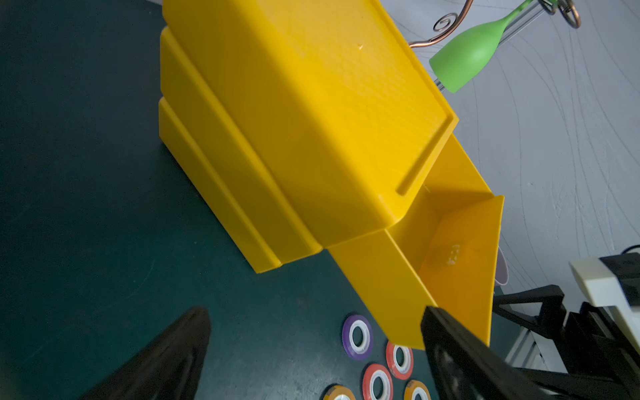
forward gap from the jaw tips along the gripper's axis to the purple roll (inches): 6.0
wrist-cam fingertip alignment to the purple roll (inches; count left and down as positive): (-2.2, 8.6)
